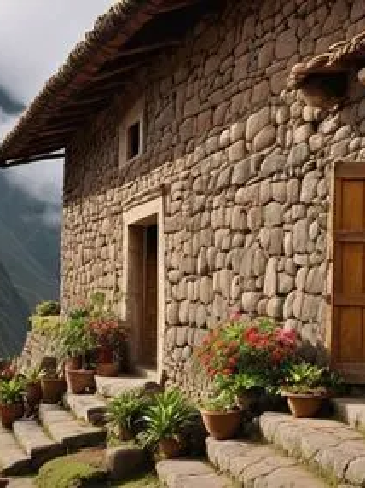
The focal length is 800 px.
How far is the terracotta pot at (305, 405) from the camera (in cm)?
609.8
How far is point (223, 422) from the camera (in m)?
6.270
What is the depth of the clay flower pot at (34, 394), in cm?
979.7
